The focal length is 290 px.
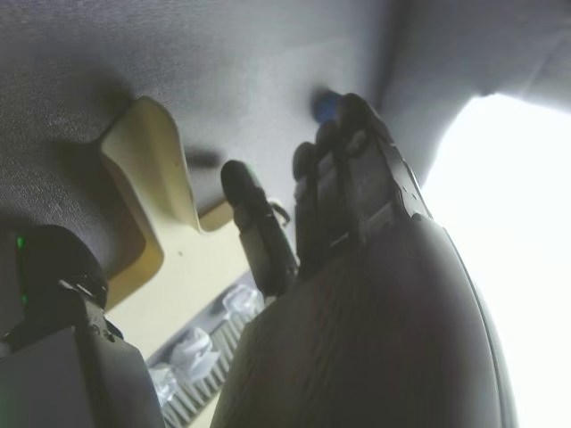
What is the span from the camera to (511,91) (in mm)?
251

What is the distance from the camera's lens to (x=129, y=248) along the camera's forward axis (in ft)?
0.534

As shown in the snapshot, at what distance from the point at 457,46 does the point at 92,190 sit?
12.20 inches

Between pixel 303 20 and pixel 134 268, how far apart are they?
0.596 ft

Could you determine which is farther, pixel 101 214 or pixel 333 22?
pixel 333 22

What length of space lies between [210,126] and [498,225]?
0.319 meters

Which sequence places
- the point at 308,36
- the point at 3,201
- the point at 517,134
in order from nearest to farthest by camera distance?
the point at 3,201
the point at 308,36
the point at 517,134

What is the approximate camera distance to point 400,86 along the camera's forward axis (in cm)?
32.8

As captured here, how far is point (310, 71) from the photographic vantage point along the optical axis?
21.6 centimetres

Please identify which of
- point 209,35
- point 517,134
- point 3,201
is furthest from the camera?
point 517,134

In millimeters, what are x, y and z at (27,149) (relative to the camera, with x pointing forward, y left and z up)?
(104, 101, 29)

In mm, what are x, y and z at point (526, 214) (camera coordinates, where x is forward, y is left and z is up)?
(302, -229, 14)

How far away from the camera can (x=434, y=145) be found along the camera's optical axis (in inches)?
12.98

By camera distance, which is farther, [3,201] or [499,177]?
[499,177]

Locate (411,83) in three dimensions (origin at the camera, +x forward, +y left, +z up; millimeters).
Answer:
(316, -114, 156)

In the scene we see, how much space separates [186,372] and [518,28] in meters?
0.385

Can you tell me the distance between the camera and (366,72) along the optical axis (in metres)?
0.286

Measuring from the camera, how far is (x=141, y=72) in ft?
0.406

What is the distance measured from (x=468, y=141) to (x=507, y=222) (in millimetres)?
100

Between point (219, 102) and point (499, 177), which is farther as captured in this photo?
point (499, 177)

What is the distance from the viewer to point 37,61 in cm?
9.5

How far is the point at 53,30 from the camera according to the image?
0.094 meters

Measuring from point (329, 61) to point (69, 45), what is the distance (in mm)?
176
